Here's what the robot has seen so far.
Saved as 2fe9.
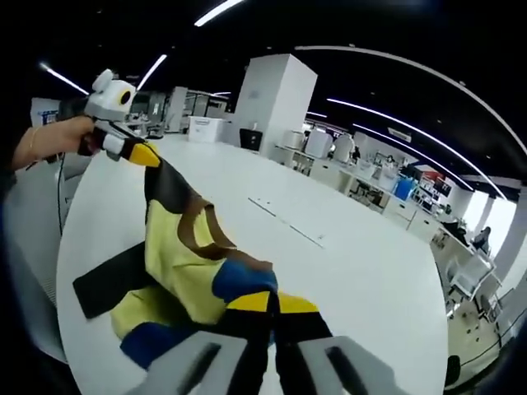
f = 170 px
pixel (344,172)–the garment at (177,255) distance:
251 centimeters
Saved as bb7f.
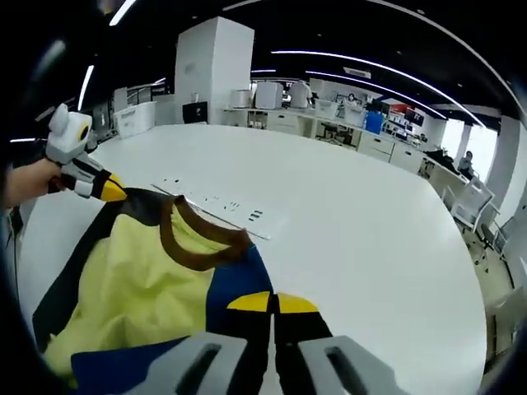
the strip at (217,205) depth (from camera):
27 centimeters
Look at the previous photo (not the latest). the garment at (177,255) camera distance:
15 centimeters
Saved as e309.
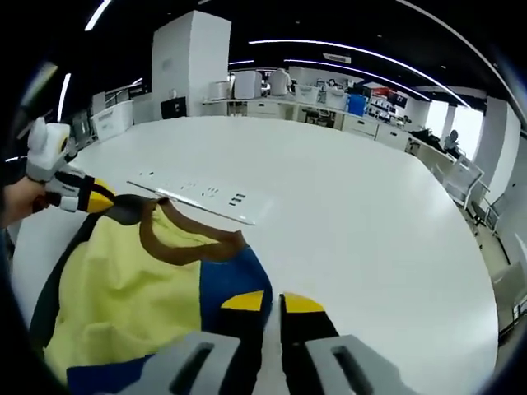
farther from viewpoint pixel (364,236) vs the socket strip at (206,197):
the socket strip at (206,197)
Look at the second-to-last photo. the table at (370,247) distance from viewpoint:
21 centimeters
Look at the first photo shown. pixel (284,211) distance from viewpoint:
53 centimeters
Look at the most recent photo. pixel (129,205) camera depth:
19 centimeters
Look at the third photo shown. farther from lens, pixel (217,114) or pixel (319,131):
pixel (217,114)
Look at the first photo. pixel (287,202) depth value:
60 centimeters
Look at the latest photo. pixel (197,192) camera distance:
23 centimeters
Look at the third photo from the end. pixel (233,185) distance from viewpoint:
61 centimeters
